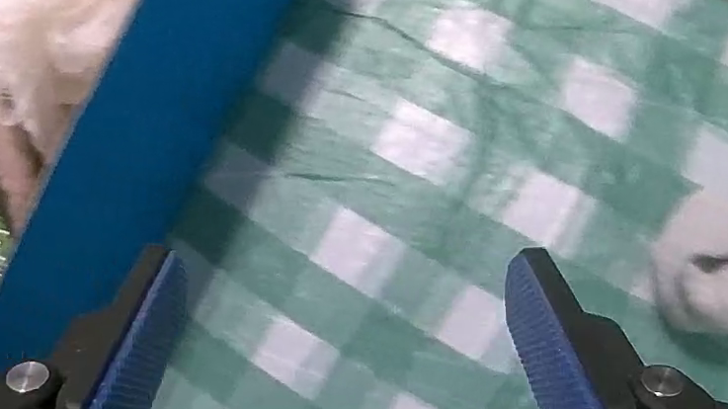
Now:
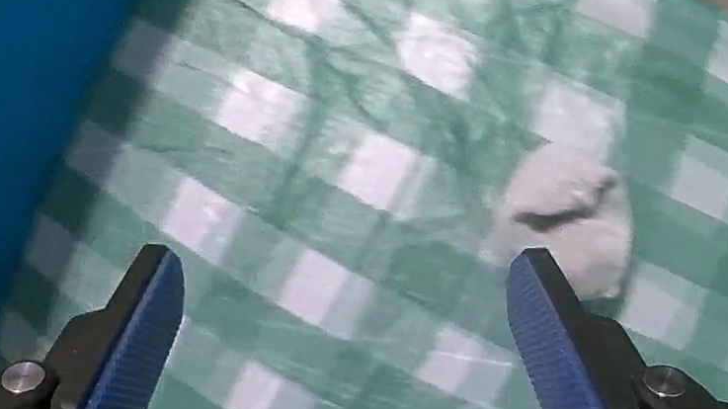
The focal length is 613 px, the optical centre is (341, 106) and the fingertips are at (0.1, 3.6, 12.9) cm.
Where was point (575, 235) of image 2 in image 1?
out of view
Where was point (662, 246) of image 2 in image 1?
out of view
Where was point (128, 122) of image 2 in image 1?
[278, 148]
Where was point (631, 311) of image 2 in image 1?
out of view
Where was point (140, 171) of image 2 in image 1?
[290, 199]
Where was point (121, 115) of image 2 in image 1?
[270, 140]
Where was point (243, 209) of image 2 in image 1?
[404, 243]
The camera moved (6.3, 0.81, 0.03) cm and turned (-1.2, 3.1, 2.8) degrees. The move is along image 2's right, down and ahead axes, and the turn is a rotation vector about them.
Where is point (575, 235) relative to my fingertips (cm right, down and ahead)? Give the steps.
Match in image 1: out of view, so can't triangulate
Depth ≈ 20.7 cm
Right of the camera ≈ 8.5 cm
Down from the camera ≈ 4.7 cm
Offset = (right, down, depth) - fingertips = (8.5, 4.7, 20.7) - (0.1, 3.6, 12.9) = (8.4, 1.1, 7.8) cm
If I closed now, would that point be between the fingertips? no
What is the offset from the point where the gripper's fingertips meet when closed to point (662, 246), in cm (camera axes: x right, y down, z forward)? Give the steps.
Match in image 1: out of view, so can't triangulate
Depth ≈ 23.7 cm
Right of the camera ≈ 14.1 cm
Down from the camera ≈ 6.1 cm
Offset = (right, down, depth) - fingertips = (14.1, 6.1, 23.7) - (0.1, 3.6, 12.9) = (14.0, 2.5, 10.8) cm
If I closed now, would that point be between the fingertips? no
